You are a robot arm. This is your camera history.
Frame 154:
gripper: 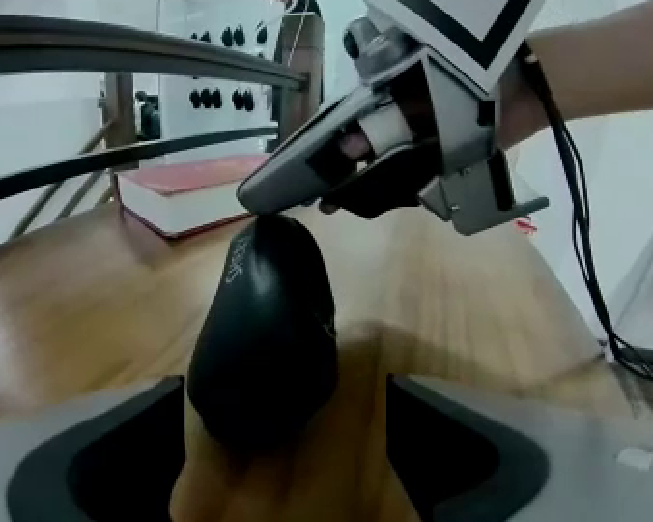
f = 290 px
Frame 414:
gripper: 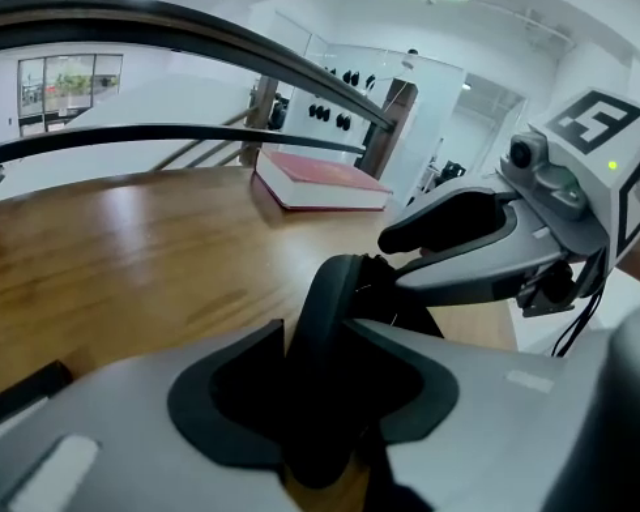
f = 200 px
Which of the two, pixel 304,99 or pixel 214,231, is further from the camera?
pixel 304,99
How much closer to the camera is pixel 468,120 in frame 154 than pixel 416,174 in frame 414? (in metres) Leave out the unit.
2.590
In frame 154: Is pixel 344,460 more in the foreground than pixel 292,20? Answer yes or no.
yes
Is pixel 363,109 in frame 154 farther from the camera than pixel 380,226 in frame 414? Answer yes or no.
no
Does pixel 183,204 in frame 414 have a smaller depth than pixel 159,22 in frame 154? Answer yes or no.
yes
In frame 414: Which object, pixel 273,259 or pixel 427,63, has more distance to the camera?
pixel 427,63
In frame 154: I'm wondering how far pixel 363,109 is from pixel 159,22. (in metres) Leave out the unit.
4.081
